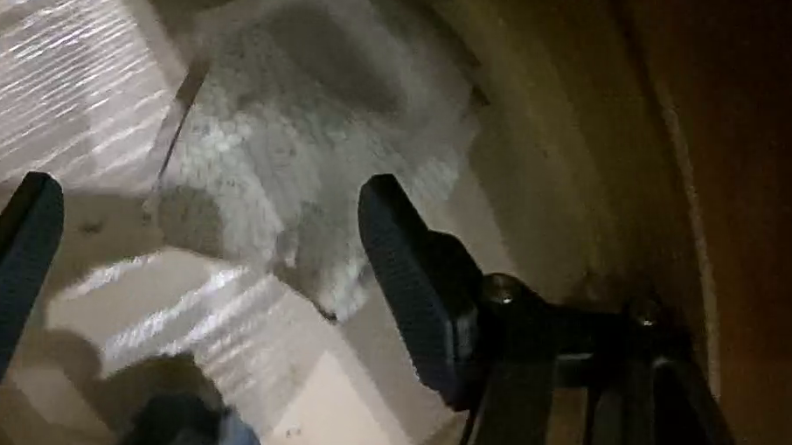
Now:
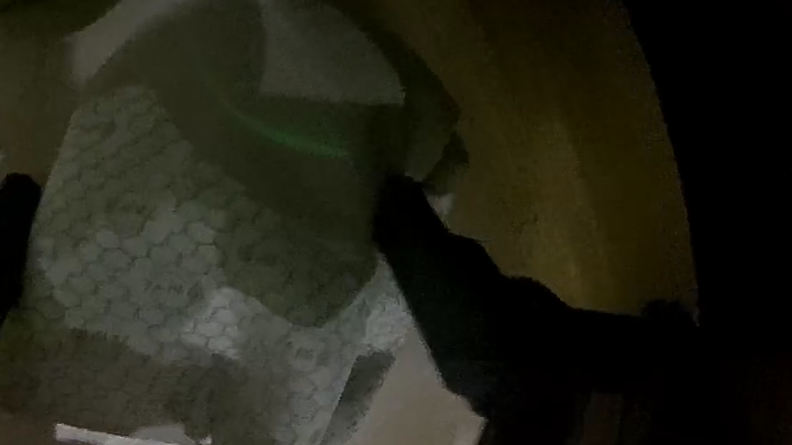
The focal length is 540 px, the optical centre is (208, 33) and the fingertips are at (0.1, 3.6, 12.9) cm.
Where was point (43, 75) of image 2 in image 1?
[201, 35]
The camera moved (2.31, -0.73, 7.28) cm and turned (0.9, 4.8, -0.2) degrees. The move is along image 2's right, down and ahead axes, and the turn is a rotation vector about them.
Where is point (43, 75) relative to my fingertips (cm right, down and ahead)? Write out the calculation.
Same point in image 1: (201, 35)
Lens distortion: small
With the camera's turn undone = (201, 35) rotated by (-0.9, -4.8, 0.2) degrees = (156, 43)
Disparity in x = 156 - 43 = 113 px
Pixels from centre = 156 - 208 = -52 px
Depth = (focal length * move right - pixels from centre * move ahead) / disparity = (540 * 2.31 - (-52) * 7.28) / 113 = (1247.4 - (-378.56)) / 113 = 1625.96 / 113 = 14.4 cm
Right of the camera ≈ -4.6 cm
Down from the camera ≈ 1.2 cm
Offset = (right, down, depth) - fingertips = (-4.6, 1.2, 14.4) - (0.1, 3.6, 12.9) = (-4.7, -2.4, 1.5) cm
Would closing now pinch that exact spot? no
